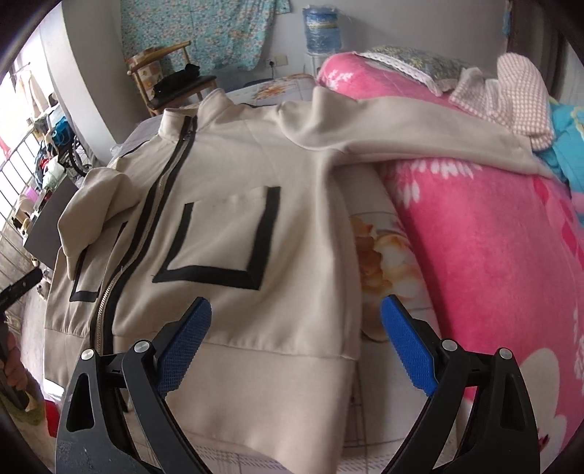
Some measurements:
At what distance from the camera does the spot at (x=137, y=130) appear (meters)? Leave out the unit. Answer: 0.480
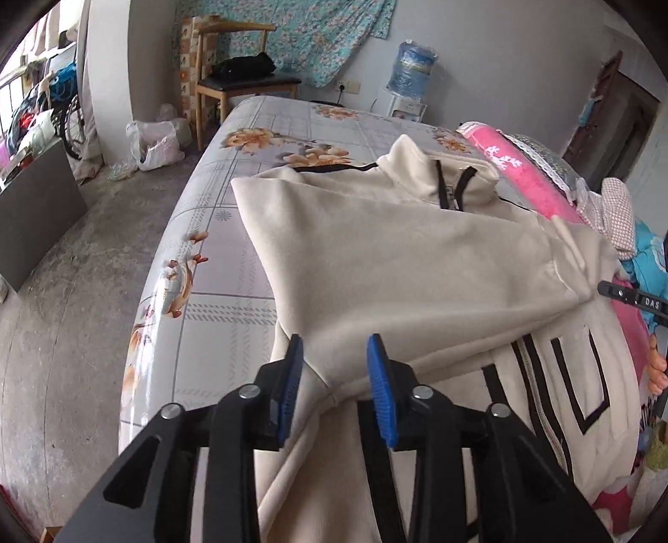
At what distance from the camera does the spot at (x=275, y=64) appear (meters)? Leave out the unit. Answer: 1.218
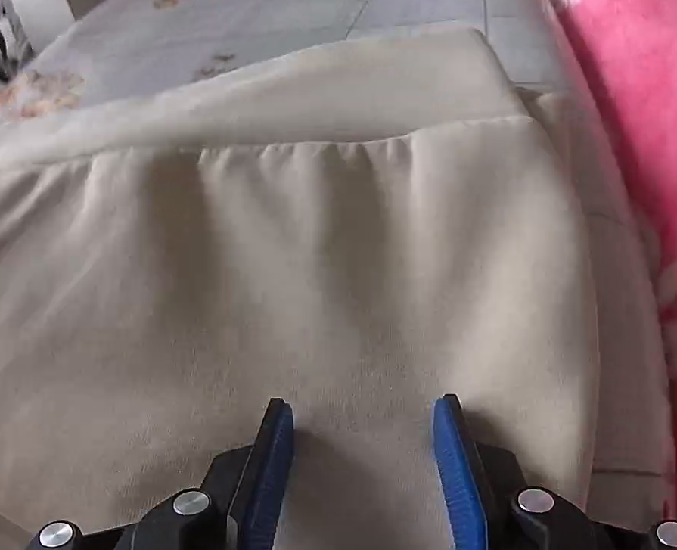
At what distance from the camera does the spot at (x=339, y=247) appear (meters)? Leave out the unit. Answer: 0.143
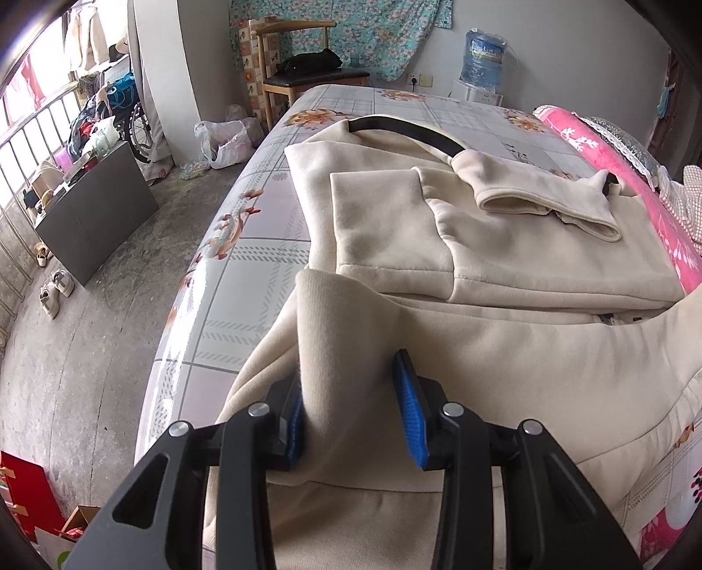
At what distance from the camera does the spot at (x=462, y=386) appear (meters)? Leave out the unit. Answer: 0.113
